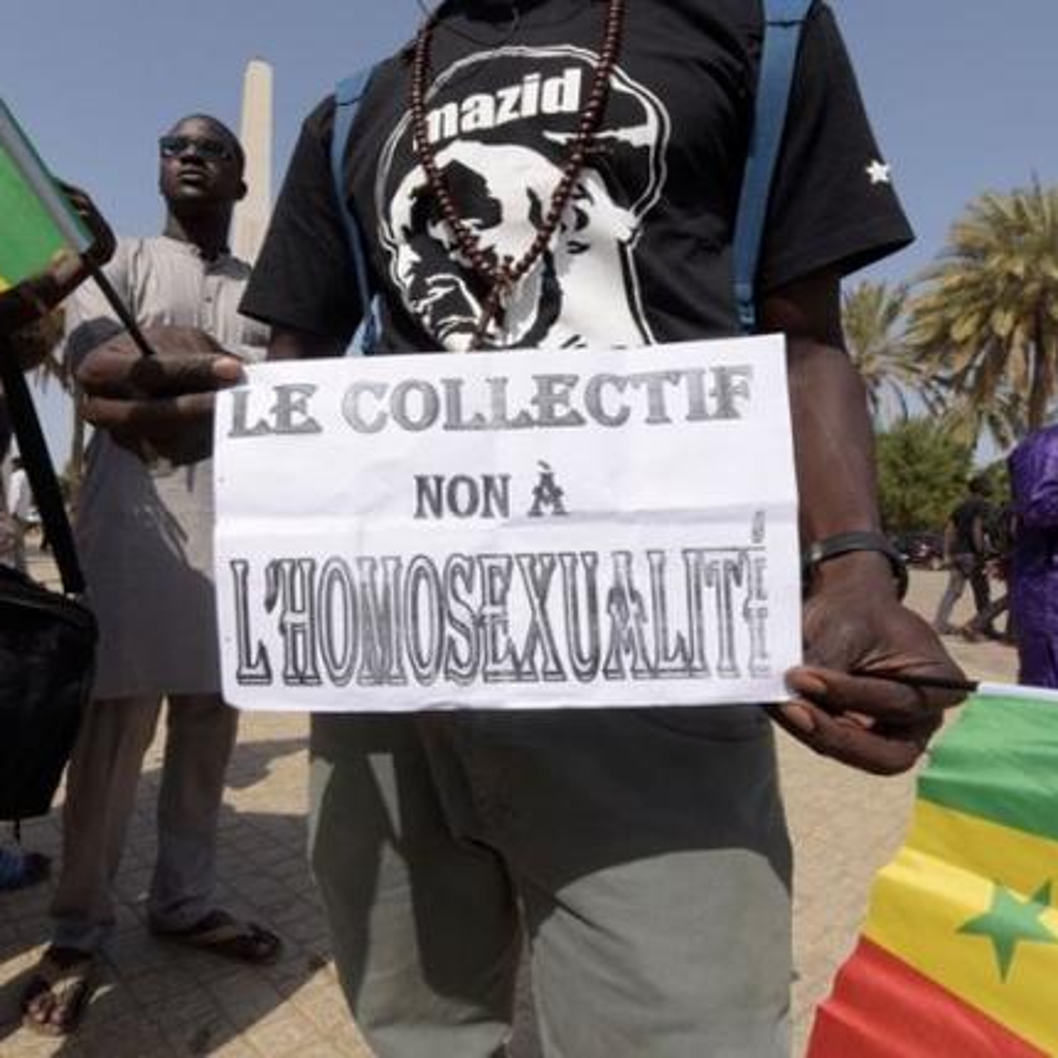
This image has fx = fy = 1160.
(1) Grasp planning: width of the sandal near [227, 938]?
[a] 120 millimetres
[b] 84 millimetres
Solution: [b]
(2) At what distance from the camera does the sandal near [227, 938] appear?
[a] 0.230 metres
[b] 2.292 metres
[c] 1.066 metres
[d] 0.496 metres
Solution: [b]
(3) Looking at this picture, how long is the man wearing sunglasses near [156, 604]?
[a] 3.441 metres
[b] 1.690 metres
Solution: [b]
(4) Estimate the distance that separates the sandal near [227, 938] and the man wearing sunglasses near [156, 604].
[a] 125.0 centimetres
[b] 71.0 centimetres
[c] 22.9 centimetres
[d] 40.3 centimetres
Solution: [b]
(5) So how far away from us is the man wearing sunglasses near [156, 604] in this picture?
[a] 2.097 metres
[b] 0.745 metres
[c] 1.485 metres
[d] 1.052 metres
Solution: [a]
